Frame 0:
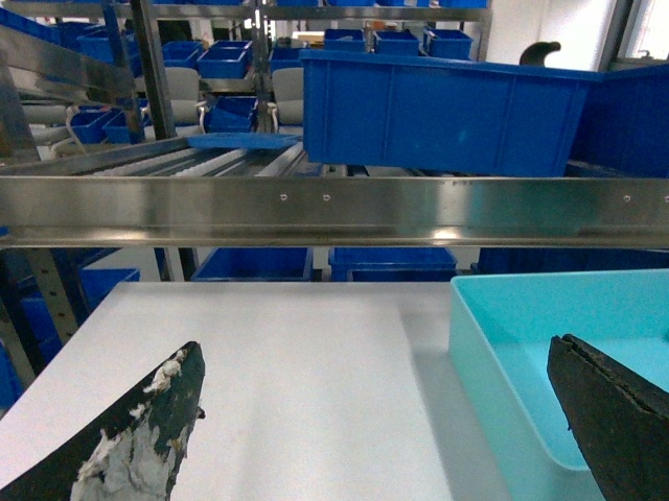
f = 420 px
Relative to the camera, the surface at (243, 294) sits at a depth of 63.1 cm.
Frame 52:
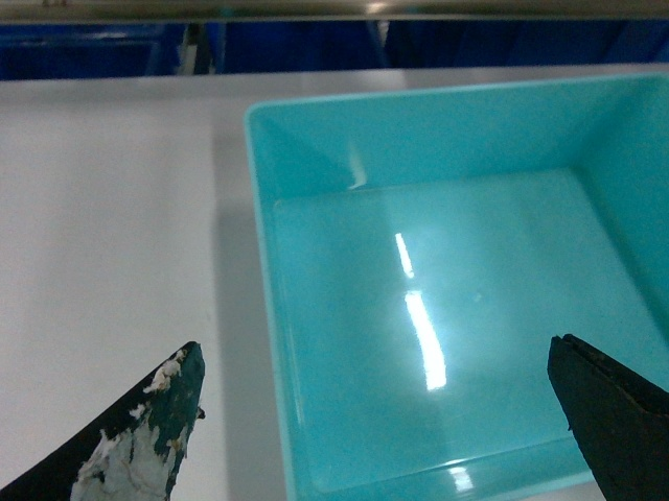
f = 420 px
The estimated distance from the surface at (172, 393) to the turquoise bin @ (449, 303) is 26.8 cm.
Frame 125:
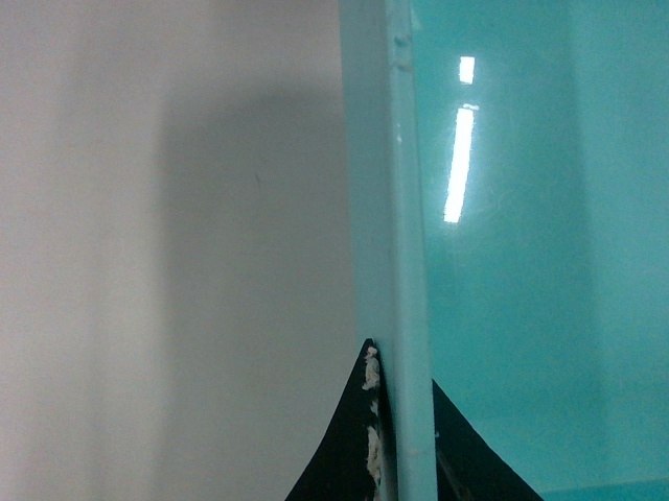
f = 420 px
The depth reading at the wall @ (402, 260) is 6.3 cm.
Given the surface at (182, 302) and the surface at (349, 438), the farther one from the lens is the surface at (182, 302).
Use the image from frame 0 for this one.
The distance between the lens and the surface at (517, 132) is 68.3 cm.
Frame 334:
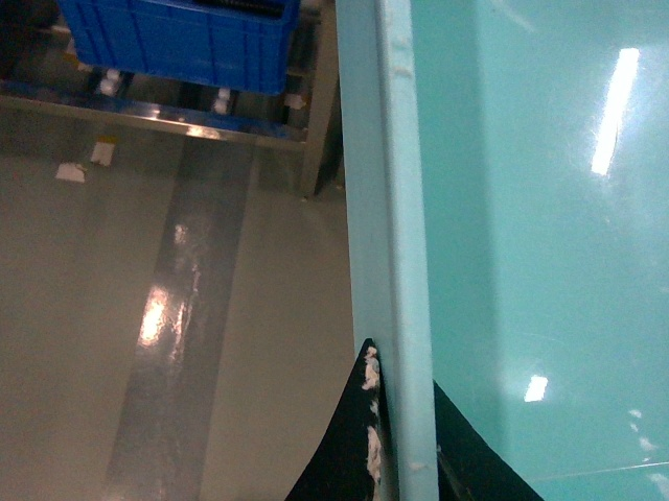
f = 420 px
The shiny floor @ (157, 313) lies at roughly 91.4 cm from the camera.
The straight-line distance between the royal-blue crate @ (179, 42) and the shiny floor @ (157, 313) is 54.2 cm.
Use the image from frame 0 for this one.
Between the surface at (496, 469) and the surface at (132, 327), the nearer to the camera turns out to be the surface at (496, 469).
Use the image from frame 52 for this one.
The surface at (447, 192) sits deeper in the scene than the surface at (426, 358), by 6.9 cm.
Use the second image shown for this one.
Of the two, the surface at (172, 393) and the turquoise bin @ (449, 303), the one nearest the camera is the surface at (172, 393).
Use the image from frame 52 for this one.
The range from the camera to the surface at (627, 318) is 33.0 cm.
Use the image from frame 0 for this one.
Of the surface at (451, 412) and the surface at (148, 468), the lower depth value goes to the surface at (148, 468).
